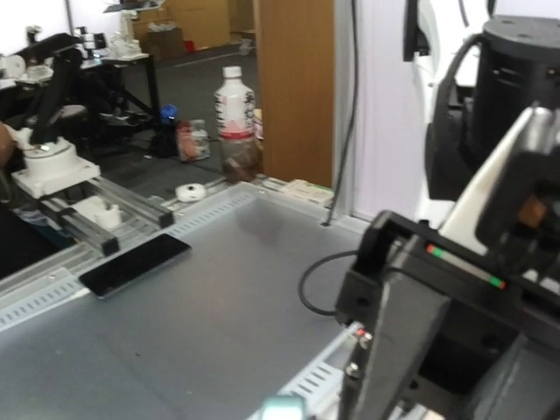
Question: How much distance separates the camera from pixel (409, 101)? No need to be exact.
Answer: 619 mm

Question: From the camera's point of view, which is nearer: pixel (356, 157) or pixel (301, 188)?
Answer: pixel (356, 157)

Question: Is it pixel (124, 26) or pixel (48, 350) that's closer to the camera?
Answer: pixel (48, 350)

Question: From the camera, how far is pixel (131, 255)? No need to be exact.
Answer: 659 mm

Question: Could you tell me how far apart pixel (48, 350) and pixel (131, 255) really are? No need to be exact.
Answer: 205 mm

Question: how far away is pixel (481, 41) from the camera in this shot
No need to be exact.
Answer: 176 mm

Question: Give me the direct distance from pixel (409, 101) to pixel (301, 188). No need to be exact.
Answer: 294 mm

